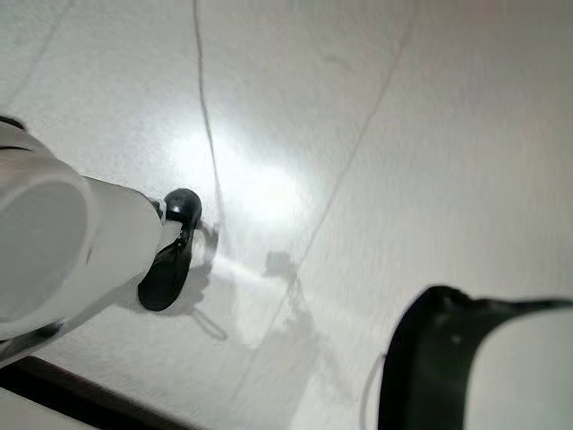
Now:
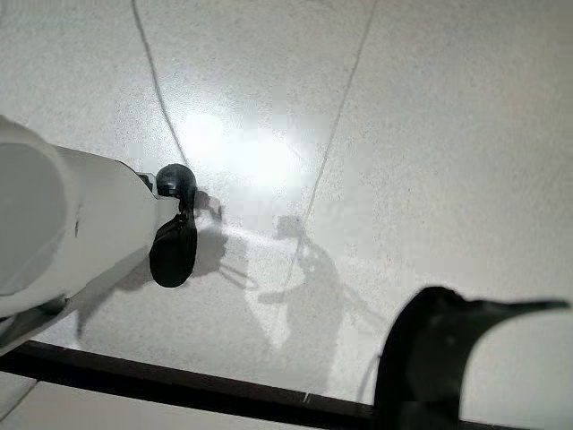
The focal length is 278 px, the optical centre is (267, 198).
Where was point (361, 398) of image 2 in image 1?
hidden
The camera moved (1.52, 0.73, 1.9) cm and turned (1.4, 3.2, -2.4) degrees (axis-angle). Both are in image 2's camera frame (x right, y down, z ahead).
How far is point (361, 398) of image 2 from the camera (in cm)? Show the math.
In image 1: hidden, so can't triangulate
Depth ≈ 22.9 cm
